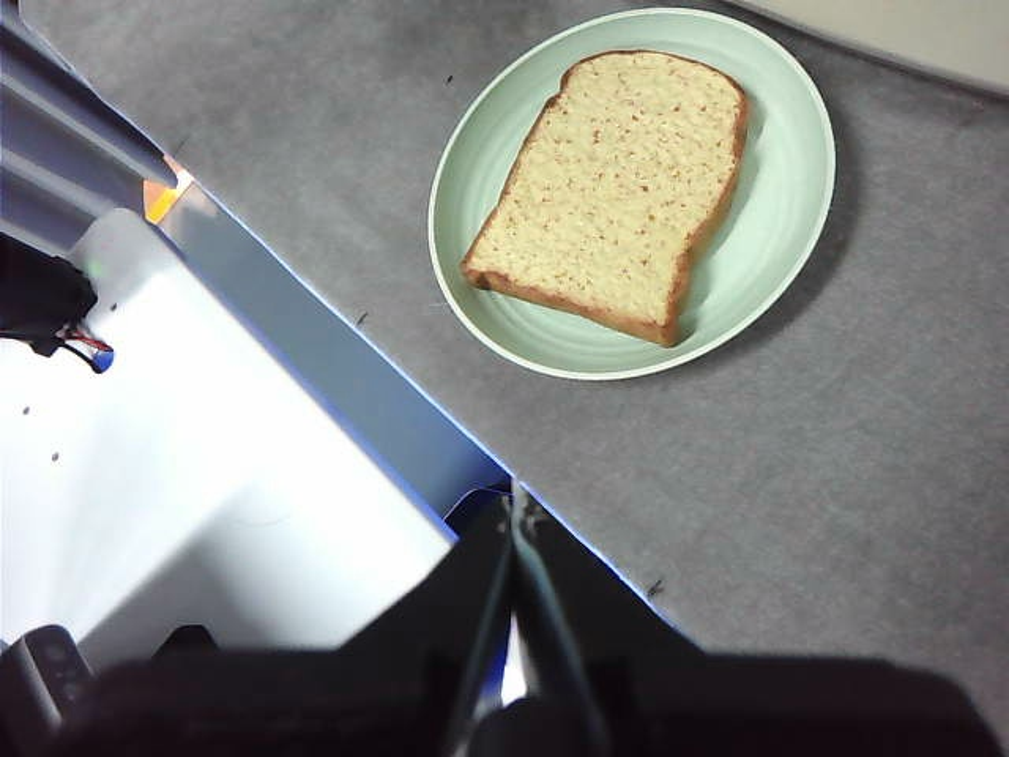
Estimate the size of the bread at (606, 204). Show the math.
Real span ≈ 14.4 cm
Opposite edges: (565, 310), (665, 55)
Span in pixels = sqrt((665 - 565)^2 + (310 - 55)^2) = 274 px
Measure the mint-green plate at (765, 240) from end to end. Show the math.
Real span ≈ 19.9 cm
Opposite edges: (441, 288), (821, 99)
Span in pixels = sqrt((821 - 441)^2 + (288 - 99)^2) = 424 px
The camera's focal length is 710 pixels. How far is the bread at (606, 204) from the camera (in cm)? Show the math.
Depth = focal length * real span / span in pixels = 710 * 14.4 / 274 = 37.3 cm
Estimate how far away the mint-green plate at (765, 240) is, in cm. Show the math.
Depth = focal length * real span / span in pixels = 710 * 19.9 / 424 = 33.3 cm
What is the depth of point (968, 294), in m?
0.299
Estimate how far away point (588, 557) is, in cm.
10.4
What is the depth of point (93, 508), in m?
0.438
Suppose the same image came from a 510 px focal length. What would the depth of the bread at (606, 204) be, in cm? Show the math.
Depth = focal length * real span / span in pixels = 510 * 14.4 / 274 = 26.8 cm
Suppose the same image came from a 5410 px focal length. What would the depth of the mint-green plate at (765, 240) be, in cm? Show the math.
Depth = focal length * real span / span in pixels = 5410 * 19.9 / 424 = 253.9 cm
